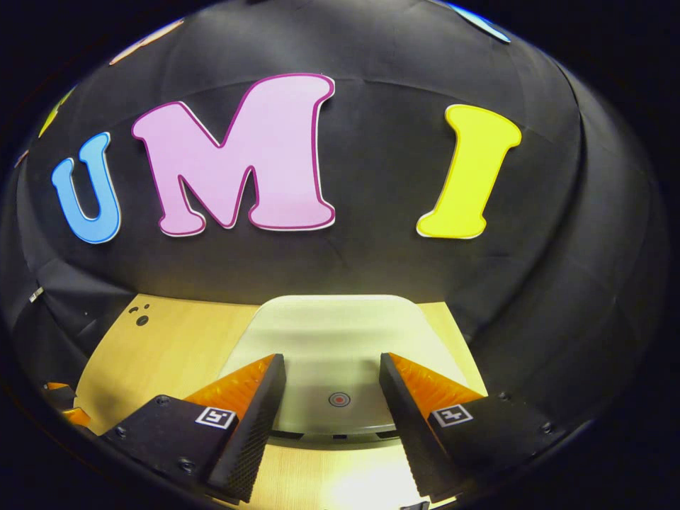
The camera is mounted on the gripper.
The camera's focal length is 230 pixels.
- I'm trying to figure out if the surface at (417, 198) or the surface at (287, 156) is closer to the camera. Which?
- the surface at (287, 156)
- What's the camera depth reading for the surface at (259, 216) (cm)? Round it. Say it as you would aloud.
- thirty-seven centimetres
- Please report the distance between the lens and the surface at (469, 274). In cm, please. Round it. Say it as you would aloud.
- fifty-one centimetres
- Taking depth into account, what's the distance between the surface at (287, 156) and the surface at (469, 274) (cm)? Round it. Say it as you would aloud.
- fifty centimetres
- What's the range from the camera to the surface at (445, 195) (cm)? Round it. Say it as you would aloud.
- thirty-six centimetres
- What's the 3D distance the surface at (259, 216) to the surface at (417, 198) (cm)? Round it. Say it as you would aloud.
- twenty-seven centimetres
